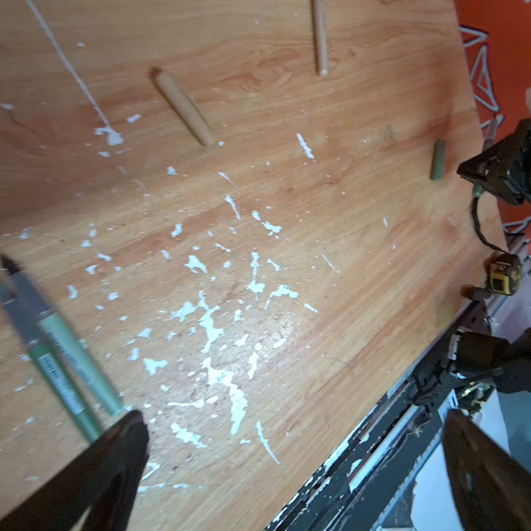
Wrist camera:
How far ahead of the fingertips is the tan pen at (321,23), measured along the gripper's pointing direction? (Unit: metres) 0.327 metres.
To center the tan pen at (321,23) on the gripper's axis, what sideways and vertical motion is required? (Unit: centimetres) Right by 3.4 centimetres / up by 15.3 centimetres.
